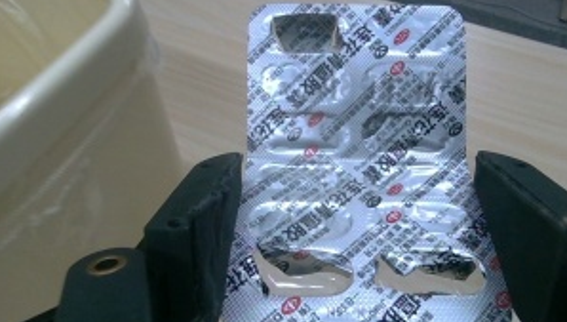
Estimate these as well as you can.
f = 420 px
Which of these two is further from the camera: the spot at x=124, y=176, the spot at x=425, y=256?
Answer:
The spot at x=124, y=176.
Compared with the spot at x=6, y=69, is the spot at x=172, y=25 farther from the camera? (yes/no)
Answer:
Yes.
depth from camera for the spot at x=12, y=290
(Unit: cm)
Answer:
Approx. 15.5 cm.
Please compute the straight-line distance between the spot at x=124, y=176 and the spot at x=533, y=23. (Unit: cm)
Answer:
Approx. 156.1 cm.
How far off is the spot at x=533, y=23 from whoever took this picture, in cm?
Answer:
Approx. 134.4 cm.
